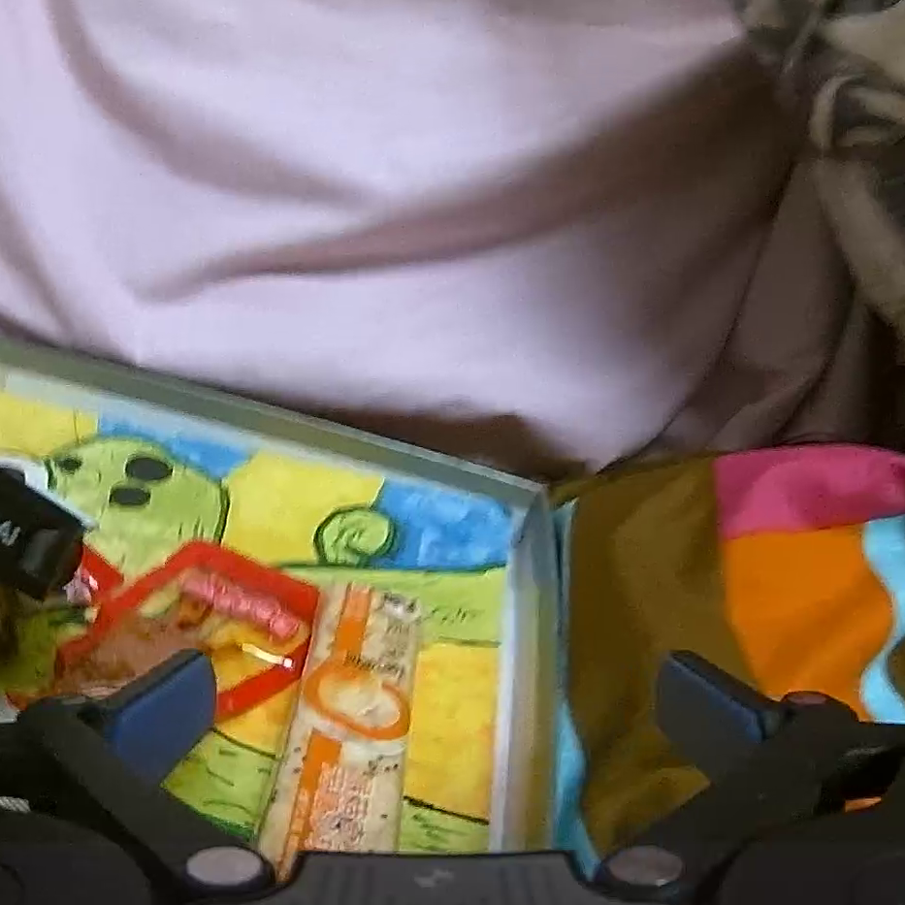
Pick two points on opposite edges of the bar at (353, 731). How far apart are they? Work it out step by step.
Physical span ≈ 3.4 cm
Opposite edges: (293, 716), (407, 746)
Apparent span = √((407 - 293)² + (746 - 716)²) = 118 px
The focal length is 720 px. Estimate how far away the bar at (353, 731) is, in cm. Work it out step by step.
Distance = focal length × physical span / apparent span = 720 × 3.4 / 118 = 20.7 cm
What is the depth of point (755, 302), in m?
0.408
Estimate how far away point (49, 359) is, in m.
0.348
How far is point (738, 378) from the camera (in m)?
0.401
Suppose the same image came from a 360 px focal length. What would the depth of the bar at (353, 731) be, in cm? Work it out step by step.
Distance = focal length × physical span / apparent span = 360 × 3.4 / 118 = 10.4 cm
